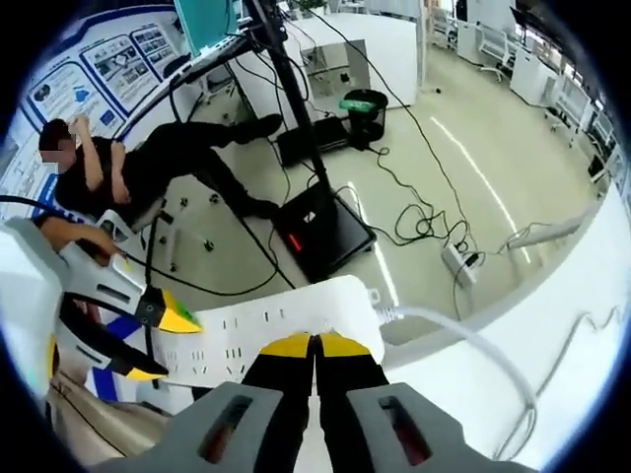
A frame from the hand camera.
Not the pixel distance, the real one: how far is the spot at pixel [449, 93] from the spot at pixel [224, 328]? Use a full sentence.
=> distance from the spot at pixel [449, 93] to the spot at pixel [224, 328] is roughly 232.2 cm
how far is the spot at pixel [262, 343] from the spot at pixel [425, 290] in real life
Use a full sentence.
=> Going straight from the spot at pixel [425, 290] to the spot at pixel [262, 343] covers 84.8 cm.
Straight-line distance, the spot at pixel [233, 233] to the spot at pixel [232, 360]? Use a full sentence.
=> The spot at pixel [232, 360] lies at a distance from the spot at pixel [233, 233] of about 115.7 cm.
Could you estimate how far the spot at pixel [233, 233] is from the camera? Use a full sentence.
=> In this image, the depth of the spot at pixel [233, 233] is roughly 119.8 cm.
How much distance separates the camera from the spot at pixel [449, 93]? Use a full sentence.
=> The scene depth at the spot at pixel [449, 93] is 130.3 cm.
